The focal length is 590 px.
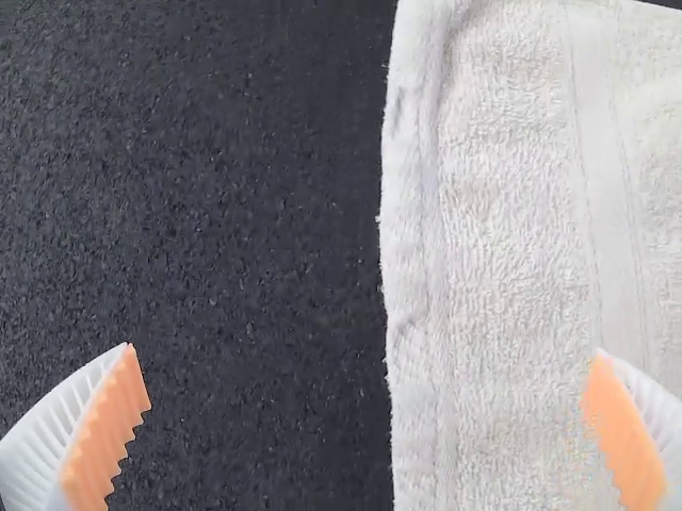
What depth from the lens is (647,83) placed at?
0.19 metres

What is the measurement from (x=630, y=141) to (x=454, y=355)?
3.85 inches

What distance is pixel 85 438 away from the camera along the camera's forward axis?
92 mm

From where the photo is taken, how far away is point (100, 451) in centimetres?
9.8

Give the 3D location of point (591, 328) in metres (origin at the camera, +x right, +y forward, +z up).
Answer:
(0.071, 0.174, -0.020)

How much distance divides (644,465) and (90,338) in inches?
6.36

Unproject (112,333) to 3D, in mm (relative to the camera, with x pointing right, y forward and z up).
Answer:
(-81, 170, -21)

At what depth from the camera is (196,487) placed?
164 millimetres

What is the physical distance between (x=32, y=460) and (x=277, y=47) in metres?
0.15

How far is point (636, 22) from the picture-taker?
194mm

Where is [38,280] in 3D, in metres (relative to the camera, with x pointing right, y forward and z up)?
(-0.112, 0.172, -0.005)

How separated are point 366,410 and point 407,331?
27 millimetres

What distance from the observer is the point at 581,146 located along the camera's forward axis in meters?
0.18

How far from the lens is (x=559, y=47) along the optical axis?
0.19m

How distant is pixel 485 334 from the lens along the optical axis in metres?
0.17

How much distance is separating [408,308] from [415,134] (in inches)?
2.13

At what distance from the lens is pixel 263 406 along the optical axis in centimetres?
16.9

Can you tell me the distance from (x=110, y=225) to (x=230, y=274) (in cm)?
4.6
